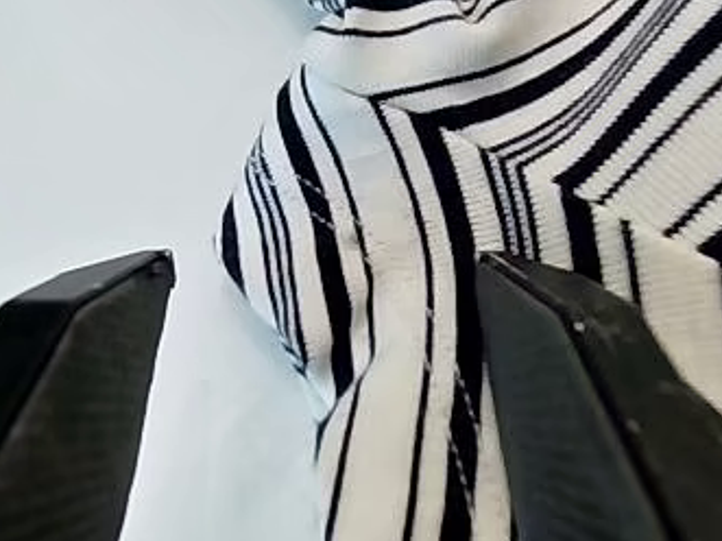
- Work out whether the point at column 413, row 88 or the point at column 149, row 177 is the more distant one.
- the point at column 149, row 177
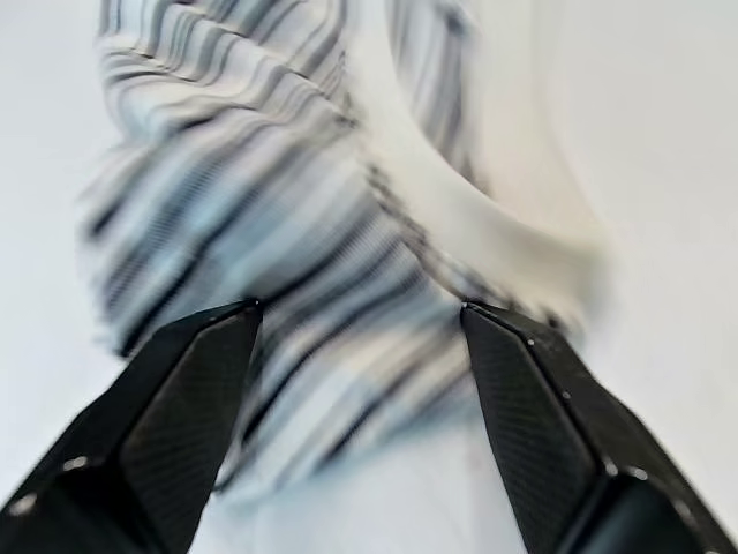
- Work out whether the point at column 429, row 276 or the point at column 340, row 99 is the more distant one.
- the point at column 340, row 99
